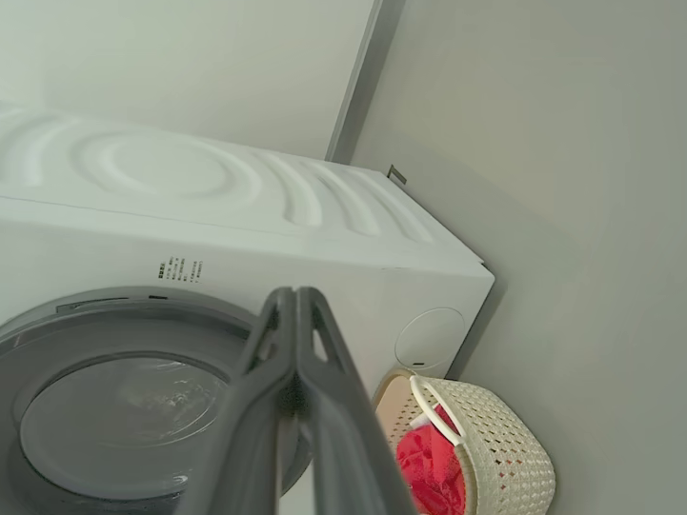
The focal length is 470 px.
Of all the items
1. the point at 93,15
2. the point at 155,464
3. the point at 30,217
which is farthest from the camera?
the point at 93,15

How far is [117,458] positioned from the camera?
627 millimetres

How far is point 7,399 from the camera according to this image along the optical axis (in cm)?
48.4

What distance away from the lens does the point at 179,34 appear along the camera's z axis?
3.152 ft

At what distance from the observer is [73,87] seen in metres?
0.938

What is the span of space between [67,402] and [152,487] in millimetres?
227

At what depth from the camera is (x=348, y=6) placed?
1.039 metres

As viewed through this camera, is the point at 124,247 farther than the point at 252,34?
No

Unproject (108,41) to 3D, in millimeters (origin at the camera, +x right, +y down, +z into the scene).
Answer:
(-472, -436, 924)

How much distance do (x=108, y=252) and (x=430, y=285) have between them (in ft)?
1.271

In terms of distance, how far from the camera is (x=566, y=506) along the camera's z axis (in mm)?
548

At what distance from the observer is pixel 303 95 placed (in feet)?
3.577

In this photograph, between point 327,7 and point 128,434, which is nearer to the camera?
point 128,434

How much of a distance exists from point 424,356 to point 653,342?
0.261m

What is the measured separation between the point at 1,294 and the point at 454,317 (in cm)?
55.5

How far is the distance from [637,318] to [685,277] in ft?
0.199

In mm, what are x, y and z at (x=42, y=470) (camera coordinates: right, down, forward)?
(-406, 288, 565)

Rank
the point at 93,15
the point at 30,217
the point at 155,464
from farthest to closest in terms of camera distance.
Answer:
the point at 93,15, the point at 155,464, the point at 30,217

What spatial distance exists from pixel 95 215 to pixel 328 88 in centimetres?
72.3

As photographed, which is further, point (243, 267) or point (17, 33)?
point (17, 33)

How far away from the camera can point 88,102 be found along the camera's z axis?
95.5 cm

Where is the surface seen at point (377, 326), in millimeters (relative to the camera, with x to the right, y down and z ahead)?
(43, 92, 623)

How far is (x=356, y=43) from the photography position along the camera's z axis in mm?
1077
